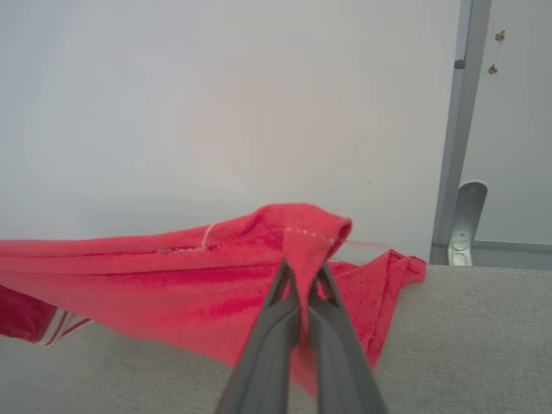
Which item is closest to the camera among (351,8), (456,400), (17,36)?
(456,400)

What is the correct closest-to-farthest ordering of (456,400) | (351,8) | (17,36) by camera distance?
(456,400), (351,8), (17,36)

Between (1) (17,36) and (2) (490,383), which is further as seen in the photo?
(1) (17,36)

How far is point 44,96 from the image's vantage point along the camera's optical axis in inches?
19.64

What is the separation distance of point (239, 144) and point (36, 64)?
0.326m

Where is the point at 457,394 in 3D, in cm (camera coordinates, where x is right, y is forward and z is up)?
(13.5, 20.8, -14.0)

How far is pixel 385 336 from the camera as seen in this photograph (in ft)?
0.825

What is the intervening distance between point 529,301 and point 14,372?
1.702ft

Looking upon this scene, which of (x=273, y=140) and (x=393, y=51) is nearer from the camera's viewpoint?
(x=393, y=51)

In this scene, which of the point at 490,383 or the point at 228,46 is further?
the point at 228,46

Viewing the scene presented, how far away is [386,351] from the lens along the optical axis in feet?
0.797

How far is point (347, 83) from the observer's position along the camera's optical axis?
13.84 inches

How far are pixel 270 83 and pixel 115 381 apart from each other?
0.362 meters

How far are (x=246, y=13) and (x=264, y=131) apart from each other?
0.150 meters

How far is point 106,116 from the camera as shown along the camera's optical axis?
49.9 centimetres

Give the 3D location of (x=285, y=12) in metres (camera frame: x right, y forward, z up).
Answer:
(0.011, 0.315, 0.207)

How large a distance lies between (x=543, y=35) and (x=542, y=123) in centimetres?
12.8

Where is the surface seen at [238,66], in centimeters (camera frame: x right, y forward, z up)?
(-4.5, 37.5, 17.5)

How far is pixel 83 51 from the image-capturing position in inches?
16.65

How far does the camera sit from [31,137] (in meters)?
0.549

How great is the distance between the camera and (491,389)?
0.204m

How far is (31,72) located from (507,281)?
2.252ft

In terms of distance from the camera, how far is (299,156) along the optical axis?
1.482 feet
